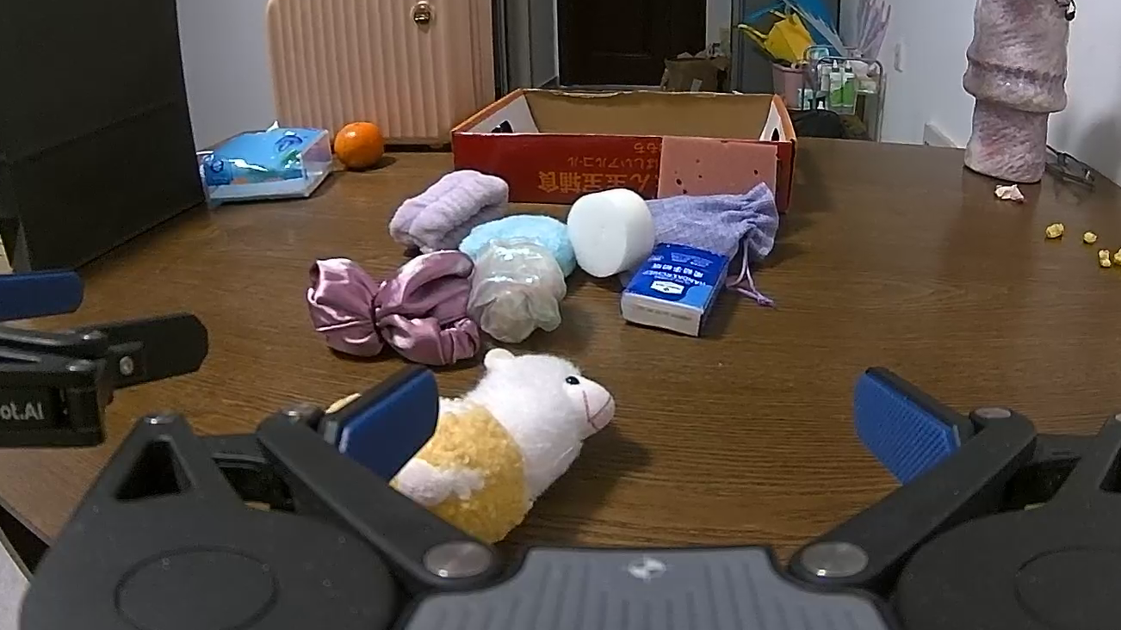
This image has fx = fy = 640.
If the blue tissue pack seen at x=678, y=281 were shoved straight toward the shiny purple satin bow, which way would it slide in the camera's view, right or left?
left

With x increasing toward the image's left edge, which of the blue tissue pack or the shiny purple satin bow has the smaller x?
the blue tissue pack

